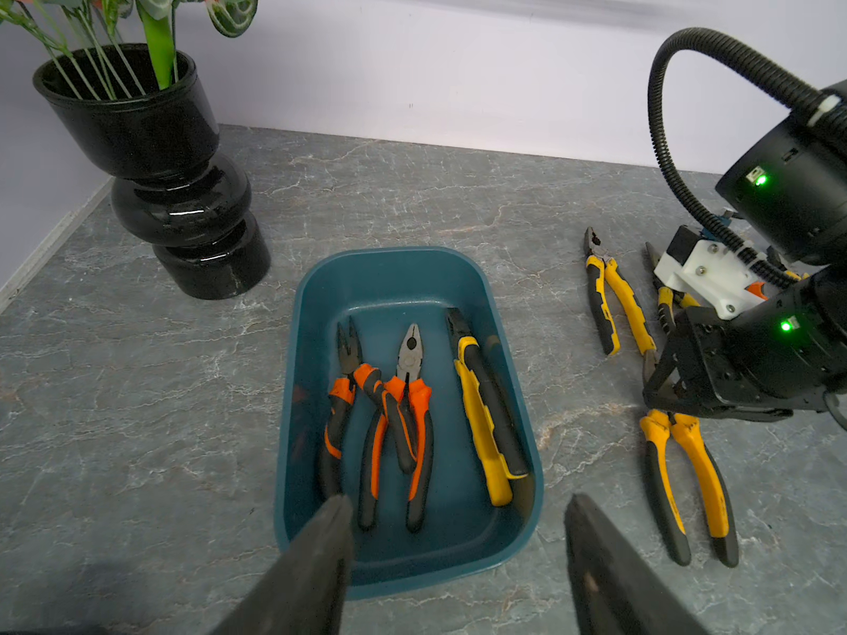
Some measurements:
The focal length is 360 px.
**Question:** The gripper should back off from the dark teal plastic storage box located at (392, 287); which way should it move sideways?
**Answer:** right

**Question:** Is the orange-black blunt-nosed pliers located at (410, 389) located up or down from the dark teal plastic storage box located at (392, 287), as seen in the picture?
**Answer:** down

**Question:** Hey, if someone wanted to slide the orange-black blunt-nosed pliers located at (410, 389) so it lines up with the gripper, would they push it right or left in the photo?
**Answer:** right

